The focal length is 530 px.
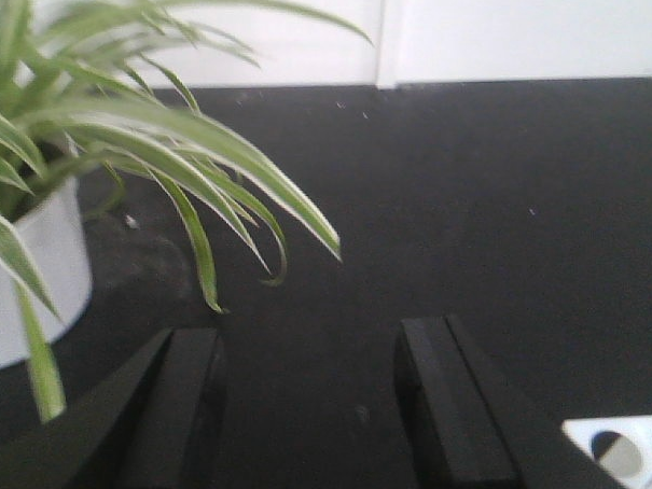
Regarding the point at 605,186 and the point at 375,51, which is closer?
the point at 605,186

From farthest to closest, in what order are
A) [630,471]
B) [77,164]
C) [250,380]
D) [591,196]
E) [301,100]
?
[301,100] > [591,196] > [250,380] > [77,164] > [630,471]

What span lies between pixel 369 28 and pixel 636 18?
1.137 feet

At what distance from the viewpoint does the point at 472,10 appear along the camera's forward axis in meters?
0.67

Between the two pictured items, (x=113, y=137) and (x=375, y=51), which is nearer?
(x=113, y=137)

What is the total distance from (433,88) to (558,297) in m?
0.37

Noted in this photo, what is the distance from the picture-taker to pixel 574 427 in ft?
0.91

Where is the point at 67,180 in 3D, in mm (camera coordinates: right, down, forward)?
(-175, -44, 356)

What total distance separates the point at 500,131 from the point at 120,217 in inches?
17.58

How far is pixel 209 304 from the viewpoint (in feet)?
1.44

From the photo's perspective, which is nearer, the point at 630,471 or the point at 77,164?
the point at 630,471

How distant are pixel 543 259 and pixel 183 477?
18.38 inches

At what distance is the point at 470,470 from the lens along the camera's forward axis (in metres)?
0.08

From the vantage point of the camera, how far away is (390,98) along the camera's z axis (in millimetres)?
703

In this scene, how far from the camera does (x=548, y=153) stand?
2.015 feet

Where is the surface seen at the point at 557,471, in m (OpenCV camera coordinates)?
(0.030, 0.029, 0.071)

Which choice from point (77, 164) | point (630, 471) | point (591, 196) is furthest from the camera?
point (591, 196)

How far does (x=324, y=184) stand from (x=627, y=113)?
1.353 feet

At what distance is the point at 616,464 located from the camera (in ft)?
0.86

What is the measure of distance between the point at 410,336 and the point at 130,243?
0.43 meters

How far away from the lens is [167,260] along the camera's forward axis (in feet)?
1.57

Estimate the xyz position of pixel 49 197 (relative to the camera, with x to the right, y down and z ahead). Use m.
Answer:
(-0.179, -0.030, 0.340)

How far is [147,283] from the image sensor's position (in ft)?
1.50
